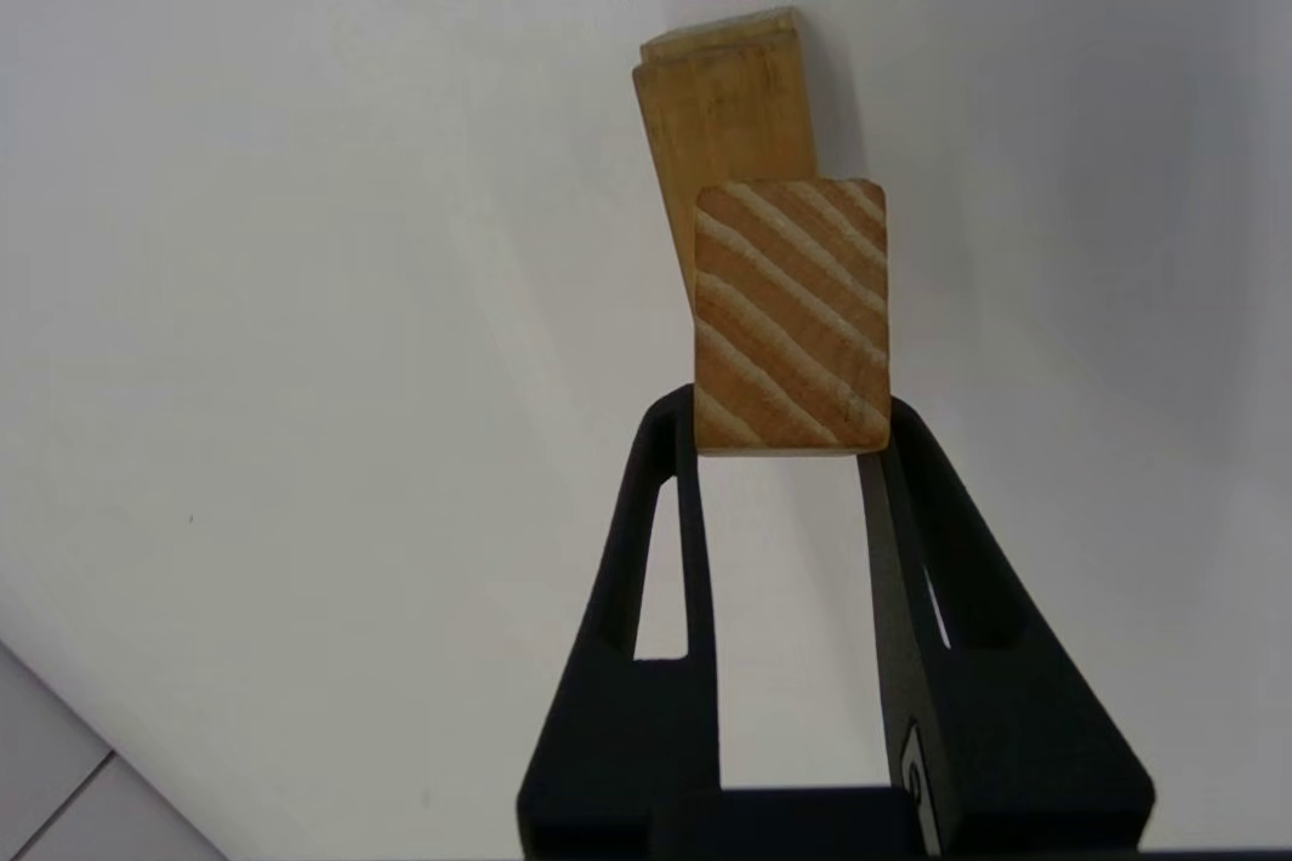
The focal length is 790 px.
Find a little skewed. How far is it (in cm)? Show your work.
Location: (728, 123)
Opposite edges: (657, 173), (814, 135)
Apparent size = √((814 - 657)² + (173 - 135)²) = 162 px
Real size ≈ 2.8 cm
Depth = focal length × real size / apparent size = 790 × 2.8 / 162 = 13.7 cm
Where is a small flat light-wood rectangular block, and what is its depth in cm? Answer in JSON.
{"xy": [791, 314], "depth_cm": 9.8}
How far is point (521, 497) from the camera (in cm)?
25.0
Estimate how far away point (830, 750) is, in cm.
29.6
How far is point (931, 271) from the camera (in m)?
0.19
